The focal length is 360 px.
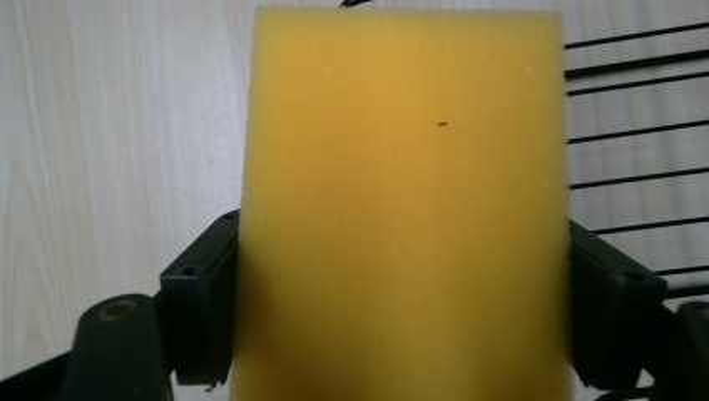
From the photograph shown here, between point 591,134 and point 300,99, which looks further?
point 591,134

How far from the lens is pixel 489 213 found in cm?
7.7

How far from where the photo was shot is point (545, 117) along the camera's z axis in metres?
0.076

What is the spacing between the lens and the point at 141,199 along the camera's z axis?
18.0 centimetres

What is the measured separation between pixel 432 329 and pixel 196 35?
0.593 ft

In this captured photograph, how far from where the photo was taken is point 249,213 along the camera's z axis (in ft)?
0.253

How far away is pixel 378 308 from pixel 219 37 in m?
0.165

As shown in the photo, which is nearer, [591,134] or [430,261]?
[430,261]

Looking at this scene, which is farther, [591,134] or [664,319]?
[591,134]

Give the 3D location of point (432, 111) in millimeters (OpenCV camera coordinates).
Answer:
(17, -19, 76)

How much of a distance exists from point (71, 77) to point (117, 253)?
0.094 meters

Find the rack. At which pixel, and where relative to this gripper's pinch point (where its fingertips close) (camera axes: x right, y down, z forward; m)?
[636, 126], offset (0.121, -0.043, 0.053)

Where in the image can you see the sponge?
[402, 208]

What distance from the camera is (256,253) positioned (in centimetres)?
7.7

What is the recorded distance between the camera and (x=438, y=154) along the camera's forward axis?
0.076 meters

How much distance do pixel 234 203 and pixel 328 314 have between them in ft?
0.379

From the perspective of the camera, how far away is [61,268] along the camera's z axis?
0.592 feet

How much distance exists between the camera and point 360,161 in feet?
0.251

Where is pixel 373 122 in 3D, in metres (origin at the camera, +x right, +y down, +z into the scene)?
(0.004, -0.017, 0.076)
